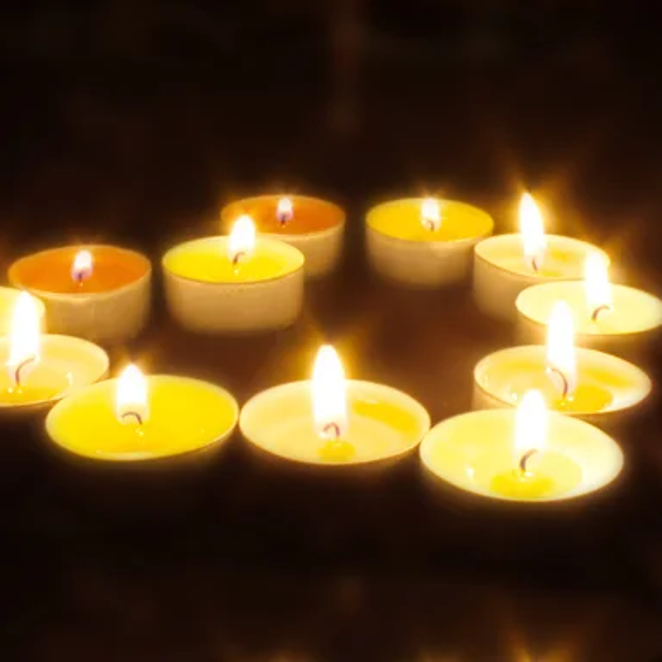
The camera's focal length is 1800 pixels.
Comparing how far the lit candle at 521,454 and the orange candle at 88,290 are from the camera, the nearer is the lit candle.
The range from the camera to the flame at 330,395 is 364 mm.
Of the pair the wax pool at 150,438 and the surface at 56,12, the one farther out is the surface at 56,12.
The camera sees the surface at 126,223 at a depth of 496 mm.
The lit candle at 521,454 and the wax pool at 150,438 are 78 mm apart.
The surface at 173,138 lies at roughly 564 mm from the camera.
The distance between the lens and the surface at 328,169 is 542 mm.
